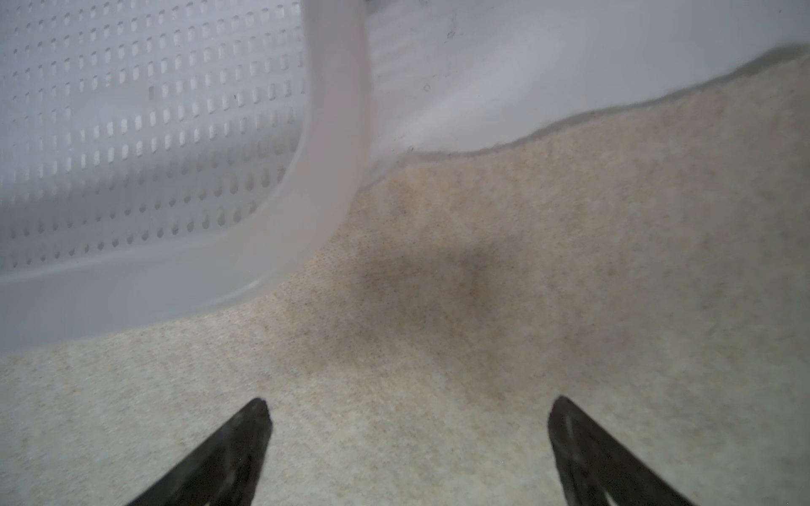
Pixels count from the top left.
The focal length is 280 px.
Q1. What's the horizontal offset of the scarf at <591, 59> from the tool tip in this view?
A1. Right 4.1 inches.

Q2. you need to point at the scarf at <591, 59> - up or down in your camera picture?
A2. Up.

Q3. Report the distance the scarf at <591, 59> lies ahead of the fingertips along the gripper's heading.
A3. Roughly 5.0 inches.

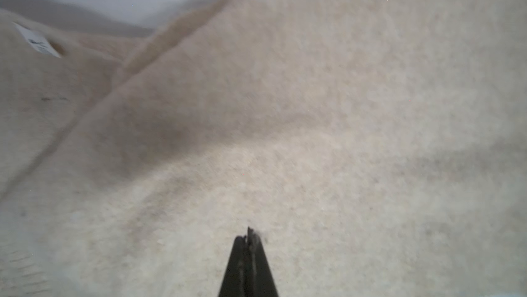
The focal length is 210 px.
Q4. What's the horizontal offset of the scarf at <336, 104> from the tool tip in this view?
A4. Right 2.8 inches.

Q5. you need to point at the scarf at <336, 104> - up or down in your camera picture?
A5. Up.

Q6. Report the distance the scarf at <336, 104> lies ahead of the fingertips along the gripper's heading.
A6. Roughly 3.6 inches.

